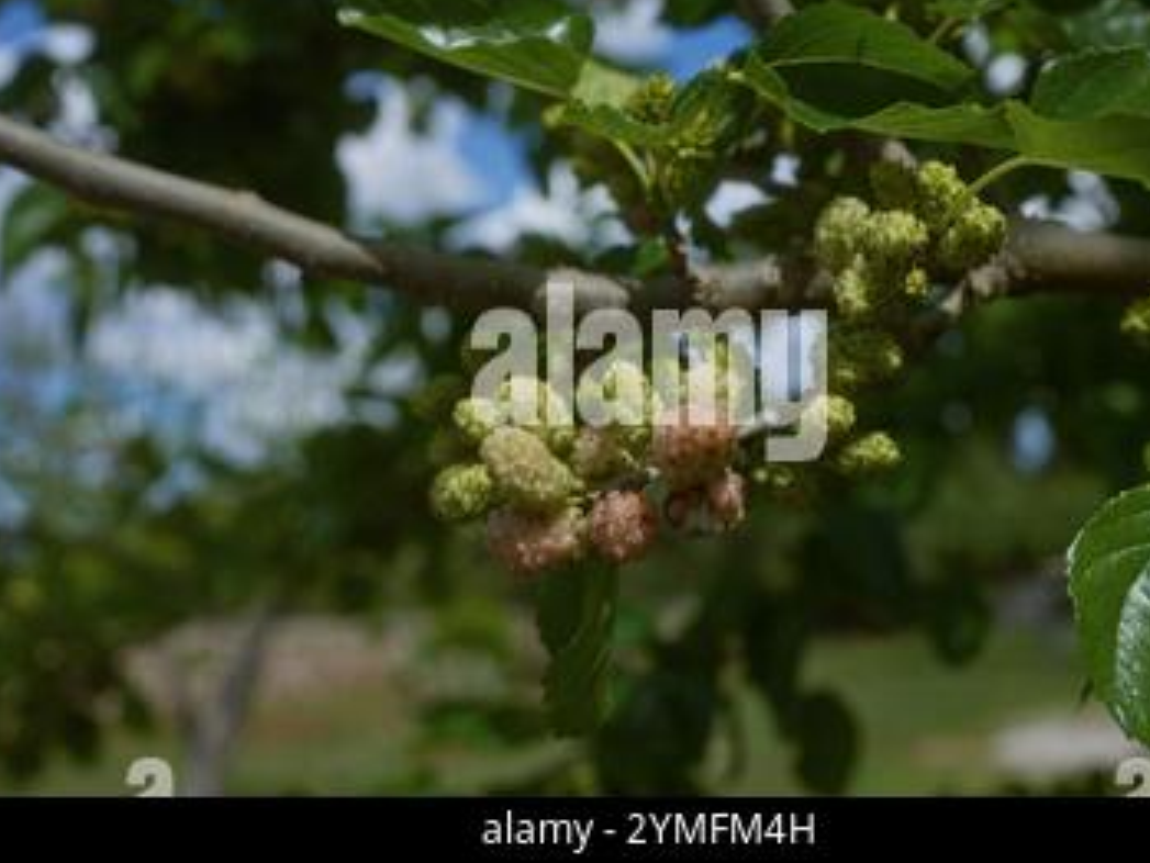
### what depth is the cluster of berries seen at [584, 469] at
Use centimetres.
47.2 centimetres

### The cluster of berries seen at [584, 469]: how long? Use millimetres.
53 millimetres

